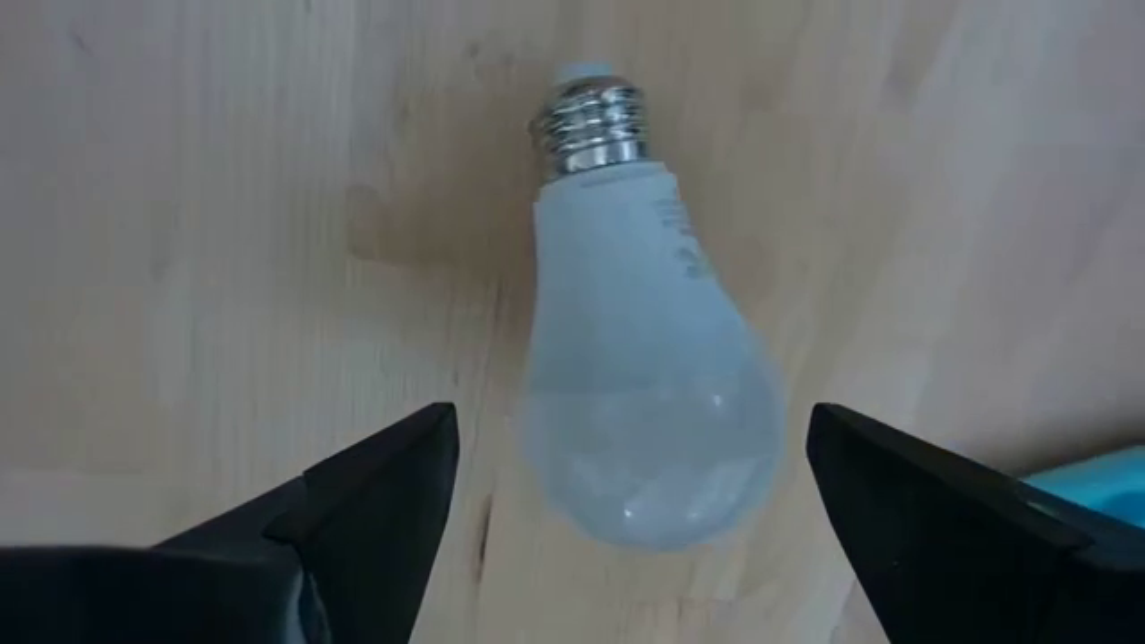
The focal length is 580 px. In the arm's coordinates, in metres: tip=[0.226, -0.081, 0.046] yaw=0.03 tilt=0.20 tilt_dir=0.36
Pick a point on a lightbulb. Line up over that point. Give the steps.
Lightbulb: pixel (644, 360)
Going straight down, the gripper lands at: (633, 423)
Offset right in the picture ≈ 0.002 m
Offset up in the picture ≈ 0.012 m
Picture right, in the arm's axes = (cos(yaw), sin(yaw)) = (cos(0.03), sin(0.03)) = (1.000, 0.030)
Picture up, in the arm's axes = (-sin(yaw), cos(yaw)) = (-0.030, 1.000)
Move = offset right × picture right + offset up × picture up = 0.002 × (1.000, 0.030) + 0.012 × (-0.030, 1.000) = (0.002, 0.012) m
New position = tip + move = (0.226, -0.081) + (0.002, 0.012) = (0.228, -0.069) m
Length of the move = √(0.002² + 0.012²) = 0.012 m
Already lined up (within 0.02 m)? 0.012 < 0.02, so yes
